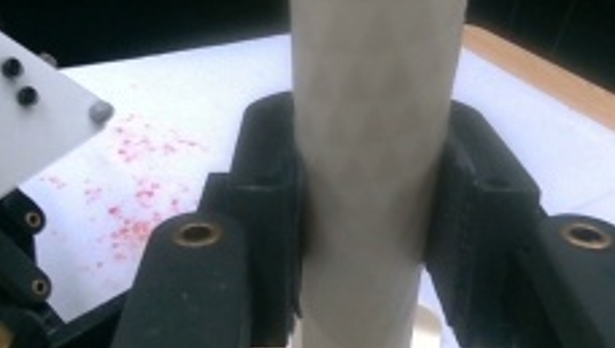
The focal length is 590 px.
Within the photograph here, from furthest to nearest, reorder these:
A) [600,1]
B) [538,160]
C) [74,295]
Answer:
1. [600,1]
2. [538,160]
3. [74,295]

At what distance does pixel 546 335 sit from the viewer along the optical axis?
7.2cm

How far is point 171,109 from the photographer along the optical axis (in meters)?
0.382

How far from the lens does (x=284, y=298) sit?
0.268 feet

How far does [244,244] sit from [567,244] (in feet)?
0.126

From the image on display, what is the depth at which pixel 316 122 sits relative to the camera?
0.082m

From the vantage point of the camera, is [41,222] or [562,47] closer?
[41,222]

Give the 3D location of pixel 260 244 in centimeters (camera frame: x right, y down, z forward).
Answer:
(-0.6, 0.9, 7.9)

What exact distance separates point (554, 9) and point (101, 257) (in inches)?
51.41

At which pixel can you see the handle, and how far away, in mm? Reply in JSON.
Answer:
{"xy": [384, 6], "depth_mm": 69}

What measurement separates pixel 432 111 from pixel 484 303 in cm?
2.7

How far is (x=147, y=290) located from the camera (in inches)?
2.48

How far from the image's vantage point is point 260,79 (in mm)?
426

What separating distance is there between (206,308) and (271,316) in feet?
0.078

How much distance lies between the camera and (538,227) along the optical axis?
7.4 centimetres

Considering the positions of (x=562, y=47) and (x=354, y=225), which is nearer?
(x=354, y=225)

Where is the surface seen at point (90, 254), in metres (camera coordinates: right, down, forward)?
(-0.099, 0.037, 0.273)

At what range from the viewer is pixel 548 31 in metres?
1.348
